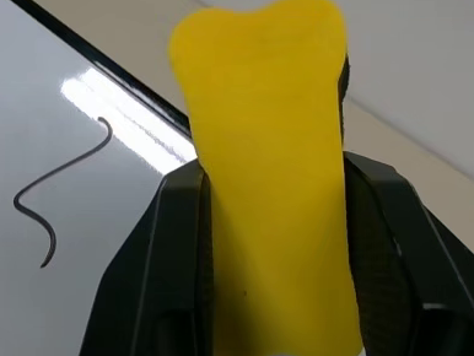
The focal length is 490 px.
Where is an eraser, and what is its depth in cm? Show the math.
Location: (270, 193)
Edges: (256, 10), (272, 354)
Size in pixels = sqrt((272 - 256)^2 + (354 - 10)^2) = 344 px
Physical size: about 6.6 cm
Distance from the camera = focal length * physical size / size in pixels = 490 * 6.6 / 344 = 9.4 cm
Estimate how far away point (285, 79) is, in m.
0.089
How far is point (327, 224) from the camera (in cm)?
8.8
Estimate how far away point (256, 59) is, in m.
0.091
